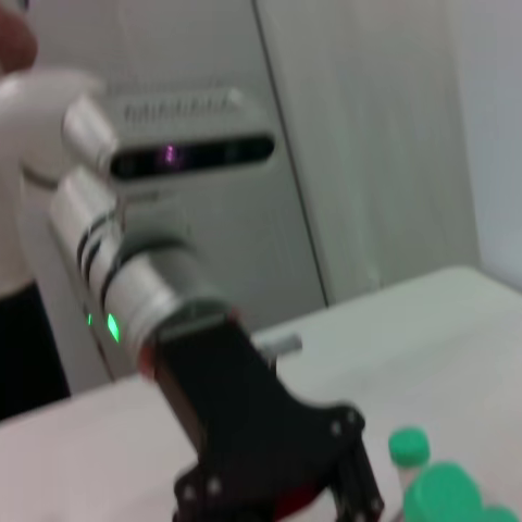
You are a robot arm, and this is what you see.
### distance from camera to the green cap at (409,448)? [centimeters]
I'd say 34.5 centimeters.

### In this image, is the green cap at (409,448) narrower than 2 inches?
Yes.

